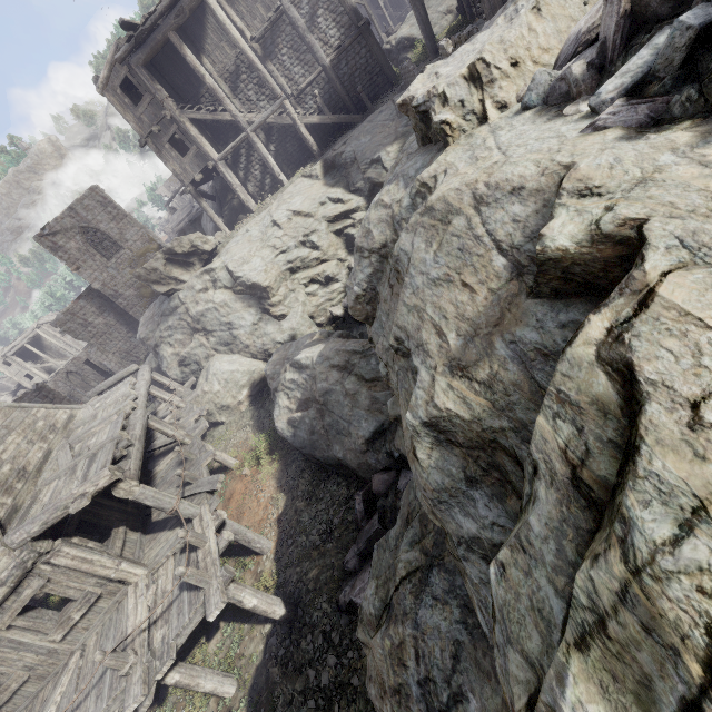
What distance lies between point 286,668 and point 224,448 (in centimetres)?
968

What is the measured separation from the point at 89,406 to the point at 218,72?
17.8 metres

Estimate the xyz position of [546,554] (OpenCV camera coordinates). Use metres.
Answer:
(0.76, 0.79, 1.42)

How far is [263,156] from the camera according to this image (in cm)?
1894

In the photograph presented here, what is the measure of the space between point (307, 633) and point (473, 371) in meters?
8.76

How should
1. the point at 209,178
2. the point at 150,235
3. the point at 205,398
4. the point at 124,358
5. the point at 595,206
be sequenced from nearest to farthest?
1. the point at 595,206
2. the point at 205,398
3. the point at 209,178
4. the point at 150,235
5. the point at 124,358

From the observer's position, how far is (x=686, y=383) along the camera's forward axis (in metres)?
1.19

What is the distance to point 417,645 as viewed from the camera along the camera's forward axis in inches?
169

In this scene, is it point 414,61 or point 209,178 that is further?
point 209,178

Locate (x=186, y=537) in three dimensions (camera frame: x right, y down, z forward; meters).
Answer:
(-4.00, 4.29, 8.40)

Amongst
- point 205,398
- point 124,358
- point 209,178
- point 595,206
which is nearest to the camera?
point 595,206

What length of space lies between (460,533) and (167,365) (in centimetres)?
2073

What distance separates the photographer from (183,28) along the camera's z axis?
58.1 feet

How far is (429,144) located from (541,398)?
484 centimetres

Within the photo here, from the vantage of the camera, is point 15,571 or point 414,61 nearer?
point 15,571

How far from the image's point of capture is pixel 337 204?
16734 mm

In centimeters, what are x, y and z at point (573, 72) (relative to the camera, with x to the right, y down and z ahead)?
(200, -260, 327)

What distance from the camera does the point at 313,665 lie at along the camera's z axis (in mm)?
7859

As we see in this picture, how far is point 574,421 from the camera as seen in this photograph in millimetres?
1509

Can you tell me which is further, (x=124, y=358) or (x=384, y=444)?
(x=124, y=358)

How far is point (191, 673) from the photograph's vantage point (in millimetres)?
8156

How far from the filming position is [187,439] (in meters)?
13.5

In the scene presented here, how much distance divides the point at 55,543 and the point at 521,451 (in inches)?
436
